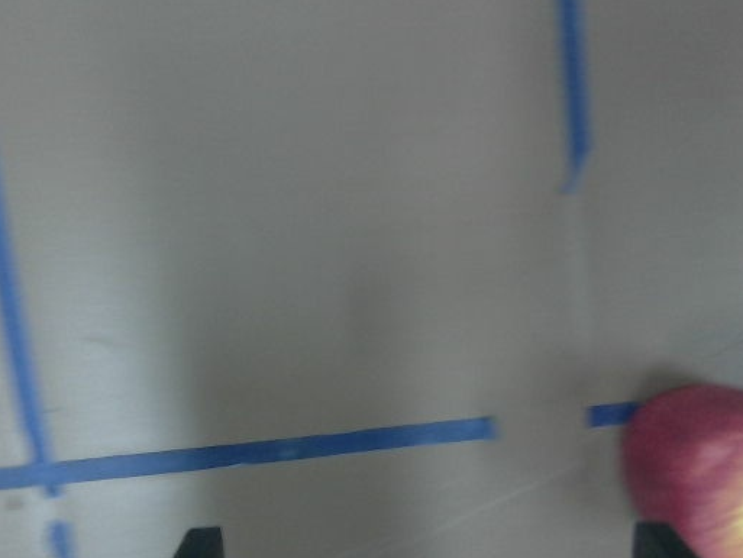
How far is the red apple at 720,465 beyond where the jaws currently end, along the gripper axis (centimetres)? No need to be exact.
8cm

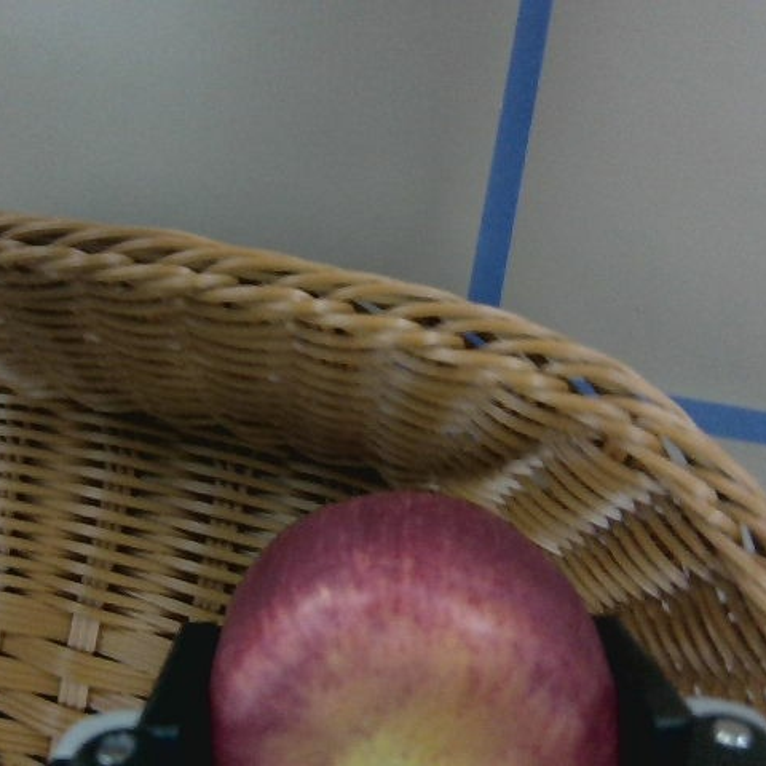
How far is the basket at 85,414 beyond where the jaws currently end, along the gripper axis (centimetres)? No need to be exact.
7cm

